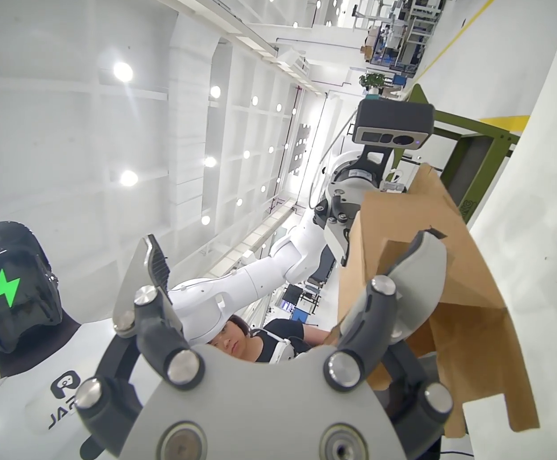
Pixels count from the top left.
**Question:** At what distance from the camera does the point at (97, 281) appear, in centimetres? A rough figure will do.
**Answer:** Maybe 366cm.

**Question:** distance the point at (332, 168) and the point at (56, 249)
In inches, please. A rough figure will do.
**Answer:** I get 175in.

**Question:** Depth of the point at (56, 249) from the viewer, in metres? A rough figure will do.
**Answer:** The camera is 3.00m from the point at (56, 249).

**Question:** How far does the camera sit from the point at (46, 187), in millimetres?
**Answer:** It's 2689mm away.

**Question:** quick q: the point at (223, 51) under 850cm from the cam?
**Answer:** Yes

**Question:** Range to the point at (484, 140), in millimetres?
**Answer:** The point at (484, 140) sits about 702mm away.

